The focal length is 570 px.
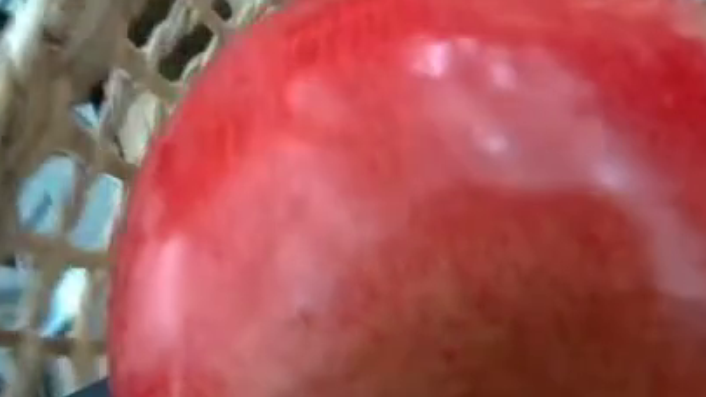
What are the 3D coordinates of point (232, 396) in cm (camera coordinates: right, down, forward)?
(-1.2, 2.1, 6.0)

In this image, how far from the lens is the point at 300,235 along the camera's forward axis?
0.059 metres

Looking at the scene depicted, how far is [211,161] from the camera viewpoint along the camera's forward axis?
6.5 cm

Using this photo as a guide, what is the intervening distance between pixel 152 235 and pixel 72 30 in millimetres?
67

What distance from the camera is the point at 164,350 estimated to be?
6.3 centimetres

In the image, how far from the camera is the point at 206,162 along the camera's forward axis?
0.215 ft

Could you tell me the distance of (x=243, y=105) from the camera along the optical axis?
65 mm

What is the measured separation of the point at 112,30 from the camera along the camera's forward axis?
0.401ft

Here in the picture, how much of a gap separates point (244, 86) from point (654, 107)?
0.045 metres

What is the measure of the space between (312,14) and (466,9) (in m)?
0.018

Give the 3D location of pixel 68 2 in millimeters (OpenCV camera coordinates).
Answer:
(-53, -36, 111)

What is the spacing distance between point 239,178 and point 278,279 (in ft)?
0.039

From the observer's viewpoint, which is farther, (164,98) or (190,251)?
(164,98)

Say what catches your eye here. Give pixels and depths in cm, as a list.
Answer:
- red apple [511, 239]: 5.5 cm

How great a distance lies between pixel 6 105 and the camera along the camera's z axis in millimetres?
111

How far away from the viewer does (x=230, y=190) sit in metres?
0.063

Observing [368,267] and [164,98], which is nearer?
[368,267]

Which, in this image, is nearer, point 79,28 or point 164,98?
point 79,28
